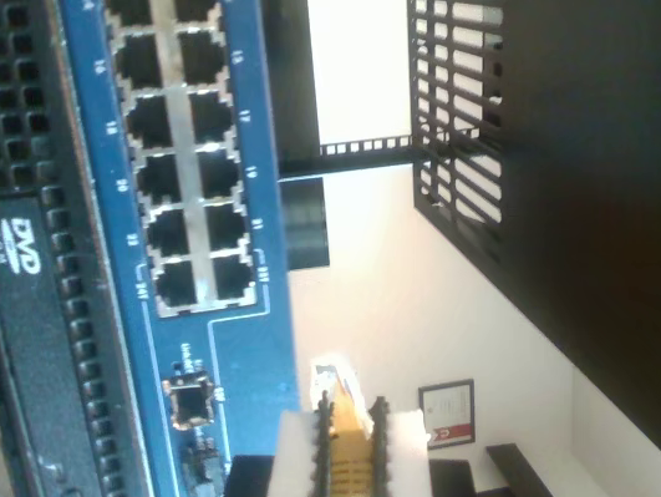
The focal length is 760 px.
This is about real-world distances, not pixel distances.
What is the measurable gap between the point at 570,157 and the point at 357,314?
3285 millimetres

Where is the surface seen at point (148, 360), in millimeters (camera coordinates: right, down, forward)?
(-49, 30, 205)

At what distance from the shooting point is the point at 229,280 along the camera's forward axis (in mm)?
203

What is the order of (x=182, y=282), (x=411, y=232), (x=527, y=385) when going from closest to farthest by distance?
(x=182, y=282) → (x=411, y=232) → (x=527, y=385)

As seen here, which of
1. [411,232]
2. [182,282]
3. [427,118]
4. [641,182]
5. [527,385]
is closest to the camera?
[182,282]

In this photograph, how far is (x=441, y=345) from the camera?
3819mm

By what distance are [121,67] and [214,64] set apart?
0.84 inches

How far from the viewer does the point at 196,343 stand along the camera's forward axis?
207 mm

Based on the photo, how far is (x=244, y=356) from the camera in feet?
0.694

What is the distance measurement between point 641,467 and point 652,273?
3.587 m

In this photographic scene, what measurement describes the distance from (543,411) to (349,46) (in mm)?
3027

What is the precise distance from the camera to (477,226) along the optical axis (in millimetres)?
503

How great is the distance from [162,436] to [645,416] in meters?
0.211

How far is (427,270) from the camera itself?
3.618 meters

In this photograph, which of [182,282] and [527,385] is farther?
[527,385]

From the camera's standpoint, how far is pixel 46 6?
0.166 metres

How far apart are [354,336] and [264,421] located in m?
3.470

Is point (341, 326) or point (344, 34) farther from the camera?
point (341, 326)

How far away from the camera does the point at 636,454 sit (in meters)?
3.519

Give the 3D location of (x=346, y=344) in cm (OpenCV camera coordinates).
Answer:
(7.9, 46.7, 367.4)

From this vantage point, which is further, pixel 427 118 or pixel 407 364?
pixel 407 364

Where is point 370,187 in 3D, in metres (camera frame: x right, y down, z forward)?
(0.177, -0.271, 3.362)

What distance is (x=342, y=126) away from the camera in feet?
6.778
